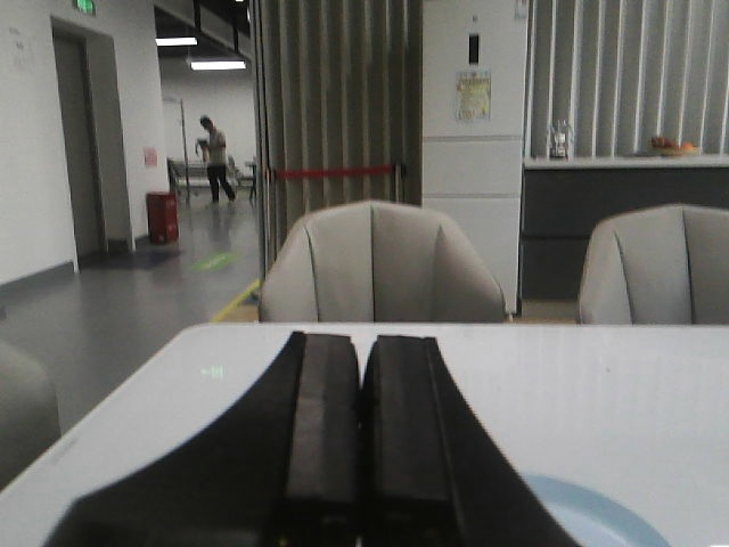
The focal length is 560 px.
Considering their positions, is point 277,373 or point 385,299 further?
point 385,299

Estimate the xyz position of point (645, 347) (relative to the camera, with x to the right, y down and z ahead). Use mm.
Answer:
(401, 142, 806)

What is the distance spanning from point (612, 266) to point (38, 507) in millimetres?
944

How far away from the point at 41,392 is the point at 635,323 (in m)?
0.98

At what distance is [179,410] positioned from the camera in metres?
0.64

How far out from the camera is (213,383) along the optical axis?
2.335ft

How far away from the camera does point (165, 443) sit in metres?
0.57

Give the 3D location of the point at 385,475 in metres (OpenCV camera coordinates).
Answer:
(0.003, 0.030, 0.074)

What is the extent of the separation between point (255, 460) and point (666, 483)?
20.64 inches

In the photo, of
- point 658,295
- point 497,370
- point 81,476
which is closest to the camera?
point 81,476

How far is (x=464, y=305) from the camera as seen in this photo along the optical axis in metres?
1.11

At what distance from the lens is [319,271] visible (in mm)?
1152

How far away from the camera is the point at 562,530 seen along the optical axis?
6.6 centimetres

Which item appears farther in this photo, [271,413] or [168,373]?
[168,373]

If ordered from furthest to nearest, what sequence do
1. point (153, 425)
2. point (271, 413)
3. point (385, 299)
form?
point (385, 299)
point (153, 425)
point (271, 413)

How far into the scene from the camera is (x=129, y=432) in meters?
0.60

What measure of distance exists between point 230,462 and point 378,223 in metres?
1.14

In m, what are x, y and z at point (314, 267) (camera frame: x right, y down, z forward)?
(-0.104, 0.039, 1.150)

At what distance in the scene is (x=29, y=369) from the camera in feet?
2.44

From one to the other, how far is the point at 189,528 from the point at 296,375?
37mm

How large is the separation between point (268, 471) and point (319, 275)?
1083 millimetres

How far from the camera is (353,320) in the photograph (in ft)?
3.84
